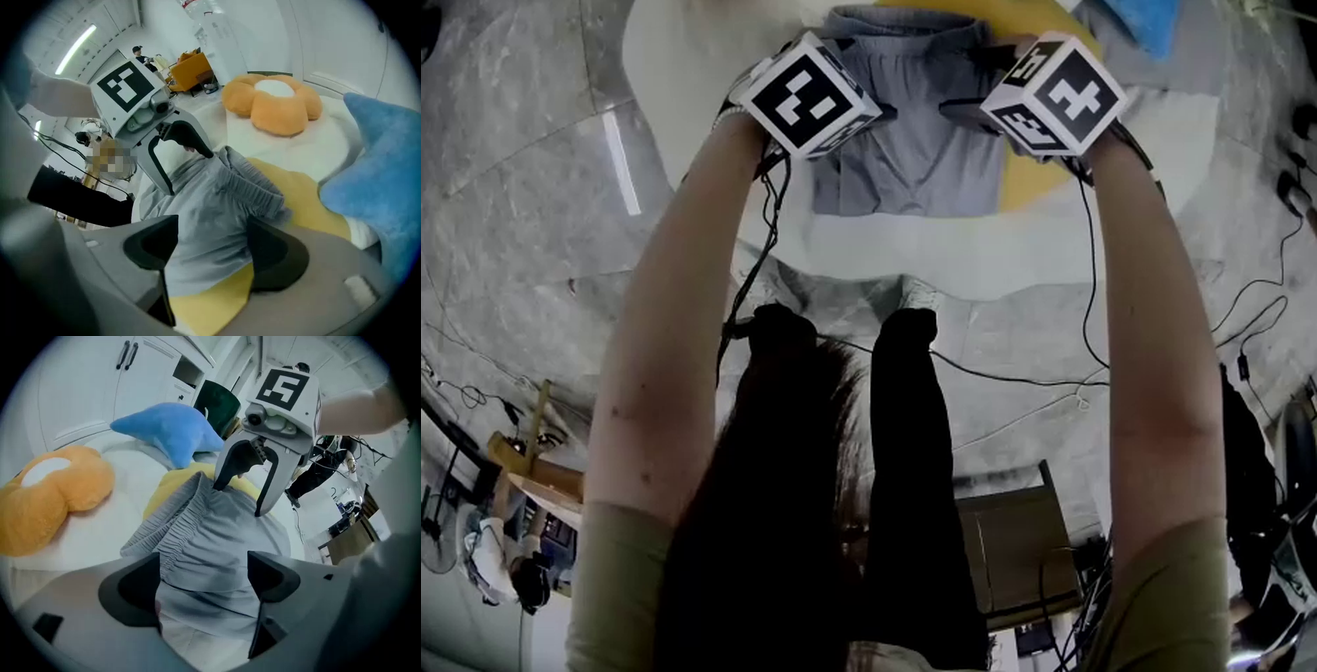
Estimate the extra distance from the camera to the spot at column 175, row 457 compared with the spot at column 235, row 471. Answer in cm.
4.7
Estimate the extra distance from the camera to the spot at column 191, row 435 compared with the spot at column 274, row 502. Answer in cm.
11.9
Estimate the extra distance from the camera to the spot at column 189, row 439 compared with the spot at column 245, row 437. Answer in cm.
10.2
